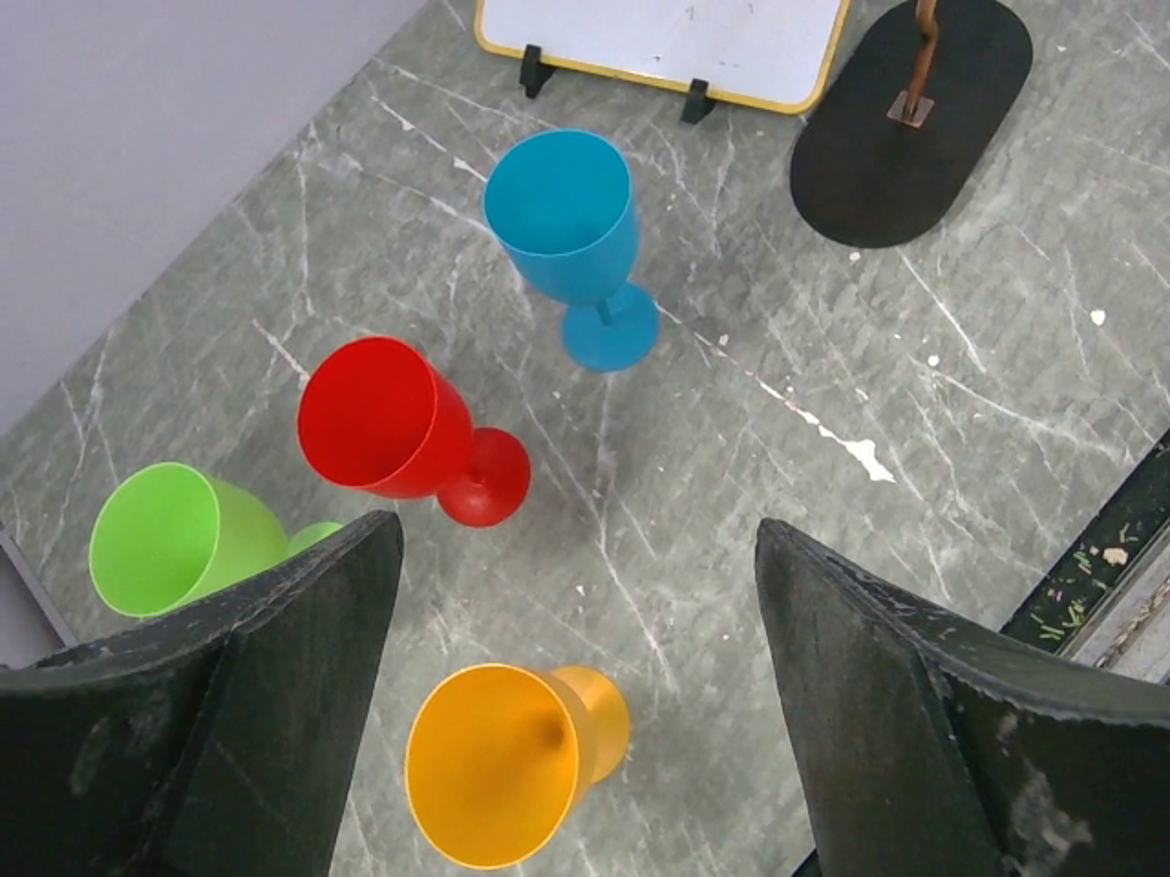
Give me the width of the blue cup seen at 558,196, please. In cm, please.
7.2
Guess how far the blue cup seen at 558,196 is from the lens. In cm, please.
44.4
